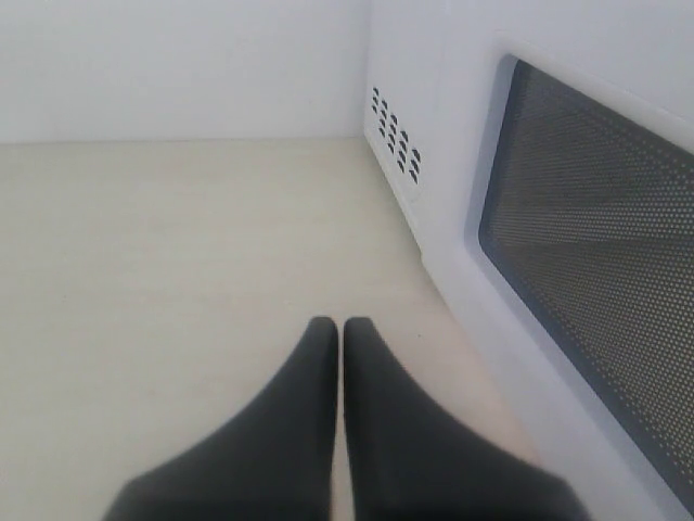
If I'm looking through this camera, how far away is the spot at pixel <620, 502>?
23.3 centimeters
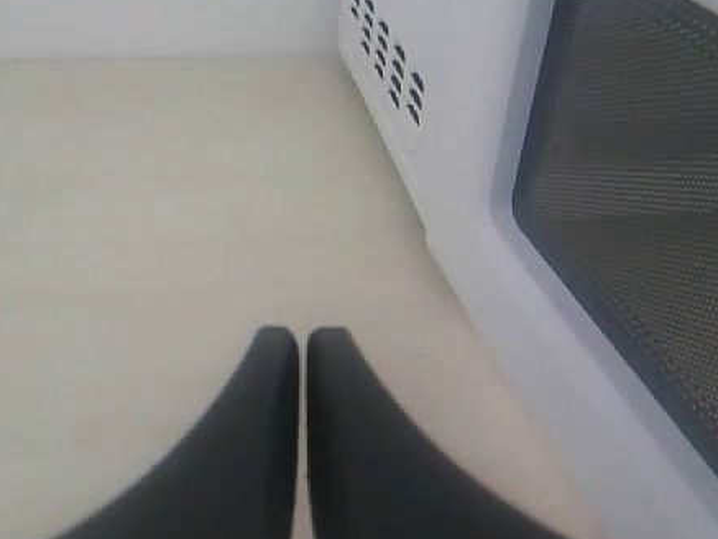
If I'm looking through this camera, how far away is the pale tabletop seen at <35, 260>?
42.6 centimeters
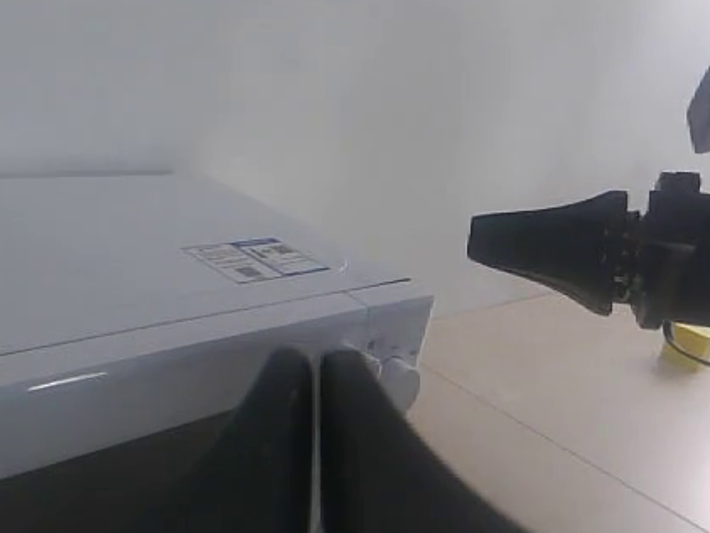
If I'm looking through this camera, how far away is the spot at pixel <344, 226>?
101.5 centimeters
